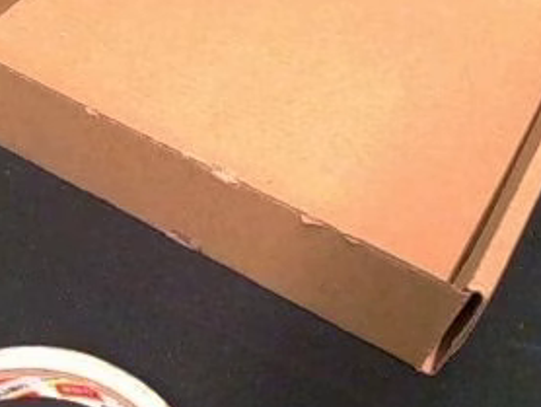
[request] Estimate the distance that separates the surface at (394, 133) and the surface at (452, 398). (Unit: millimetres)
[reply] 98 millimetres
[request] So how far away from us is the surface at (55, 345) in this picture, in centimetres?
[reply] 20.1 centimetres
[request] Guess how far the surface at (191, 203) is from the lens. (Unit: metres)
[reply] 0.212 metres
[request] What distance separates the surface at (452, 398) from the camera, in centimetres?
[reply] 20.8 centimetres
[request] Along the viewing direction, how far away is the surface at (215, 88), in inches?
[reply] 10.8 inches
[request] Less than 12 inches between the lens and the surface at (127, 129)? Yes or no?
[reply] yes
